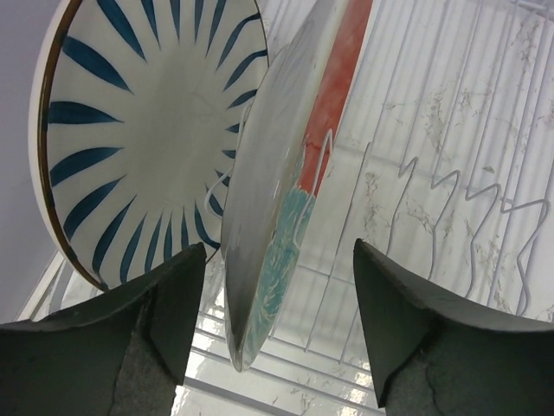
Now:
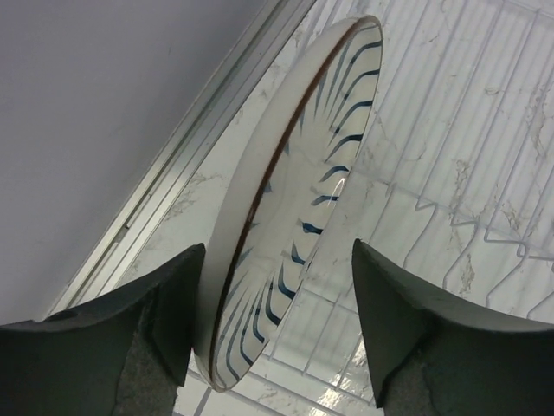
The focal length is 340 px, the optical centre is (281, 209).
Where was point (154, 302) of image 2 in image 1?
on the gripper
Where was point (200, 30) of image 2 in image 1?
hidden
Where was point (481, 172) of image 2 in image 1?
[390, 181]
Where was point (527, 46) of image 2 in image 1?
[415, 61]
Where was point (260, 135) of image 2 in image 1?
moved
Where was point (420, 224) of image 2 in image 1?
[337, 239]
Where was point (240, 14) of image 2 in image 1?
hidden
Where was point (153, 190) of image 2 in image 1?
hidden
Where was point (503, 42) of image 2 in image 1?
[393, 60]
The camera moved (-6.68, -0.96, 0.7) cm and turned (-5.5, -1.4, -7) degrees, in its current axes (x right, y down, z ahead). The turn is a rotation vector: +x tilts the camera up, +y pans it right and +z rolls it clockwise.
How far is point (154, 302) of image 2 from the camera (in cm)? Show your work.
Match in image 1: it moves with the camera, so can't triangulate
Depth by eye ~ 8.8 cm
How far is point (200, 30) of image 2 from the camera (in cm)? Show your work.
Match in image 1: hidden, so can't triangulate
Depth by eye ~ 27.2 cm
